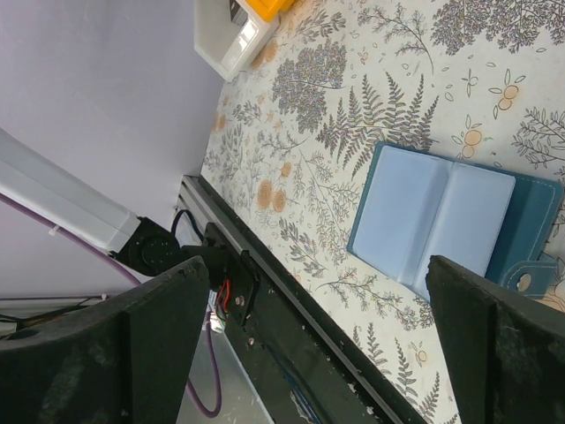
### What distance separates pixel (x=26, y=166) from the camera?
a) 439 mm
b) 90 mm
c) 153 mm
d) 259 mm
a) 439 mm

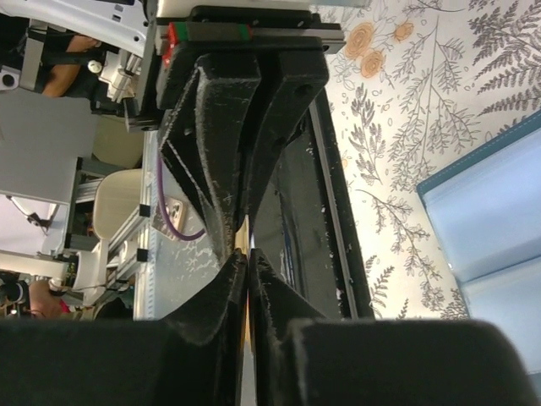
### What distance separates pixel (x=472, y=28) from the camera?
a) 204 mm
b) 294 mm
b) 294 mm

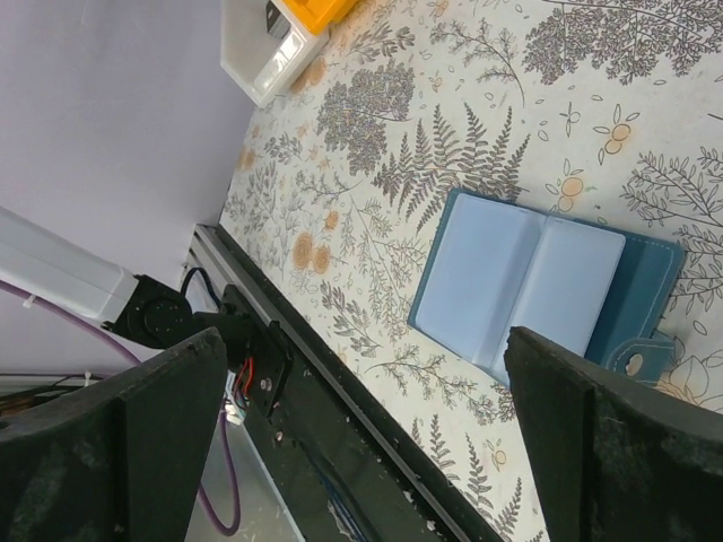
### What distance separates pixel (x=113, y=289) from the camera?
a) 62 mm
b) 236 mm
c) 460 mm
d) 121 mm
c) 460 mm

